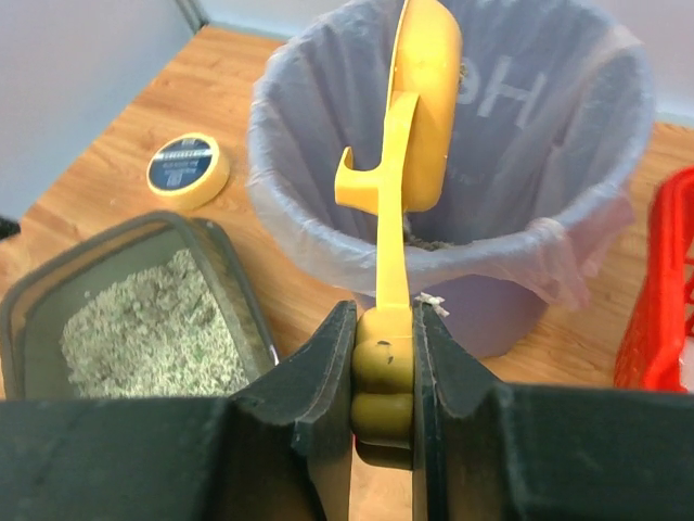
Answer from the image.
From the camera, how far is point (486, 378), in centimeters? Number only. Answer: 8.4
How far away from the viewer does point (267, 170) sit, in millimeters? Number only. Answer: 281
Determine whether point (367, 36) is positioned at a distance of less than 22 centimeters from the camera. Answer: no
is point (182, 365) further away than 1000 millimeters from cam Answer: no
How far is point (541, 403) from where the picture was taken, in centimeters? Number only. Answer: 3.5
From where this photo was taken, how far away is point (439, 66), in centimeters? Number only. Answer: 19.4
